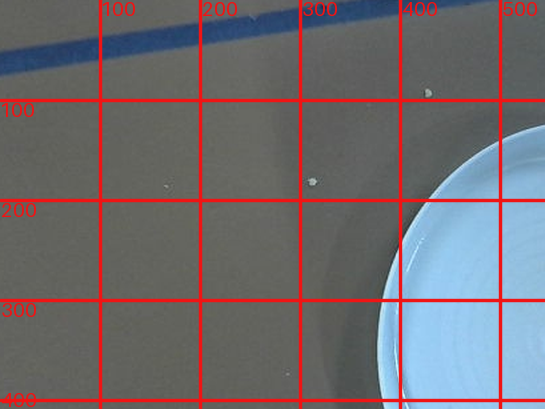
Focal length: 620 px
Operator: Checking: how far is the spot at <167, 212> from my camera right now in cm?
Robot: 25 cm
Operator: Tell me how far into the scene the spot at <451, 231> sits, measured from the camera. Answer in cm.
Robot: 27 cm
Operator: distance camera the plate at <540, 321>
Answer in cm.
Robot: 28 cm
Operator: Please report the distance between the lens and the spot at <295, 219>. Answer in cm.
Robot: 26 cm
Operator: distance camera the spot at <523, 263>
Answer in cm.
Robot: 28 cm
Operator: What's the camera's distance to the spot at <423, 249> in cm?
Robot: 27 cm
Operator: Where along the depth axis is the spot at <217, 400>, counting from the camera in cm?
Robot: 26 cm
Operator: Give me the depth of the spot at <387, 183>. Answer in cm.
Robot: 27 cm
